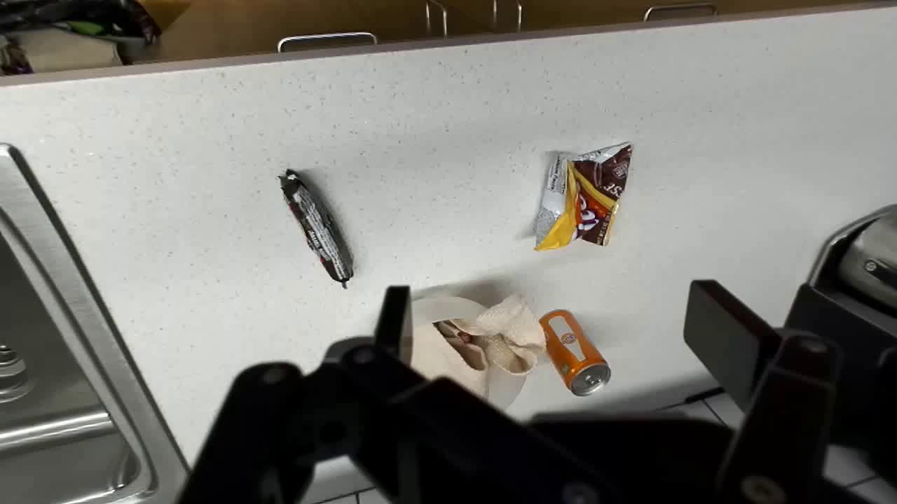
For my lab report, what is the width of the orange can? Probably around 5.2 cm.
Along the viewing direction, how far away is the orange can? About 60.2 cm from the camera.
Tell me how long the orange can is, end to end. It's about 11.2 cm long.
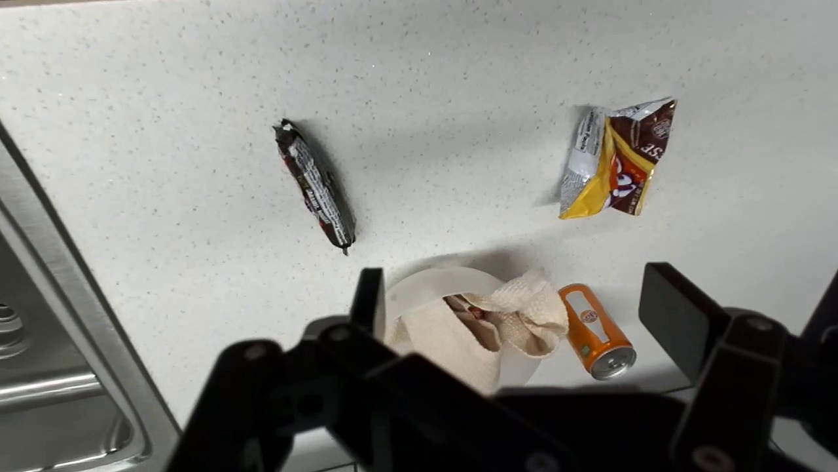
Along the viewing direction, how far away is the orange can? About 50.5 cm from the camera.
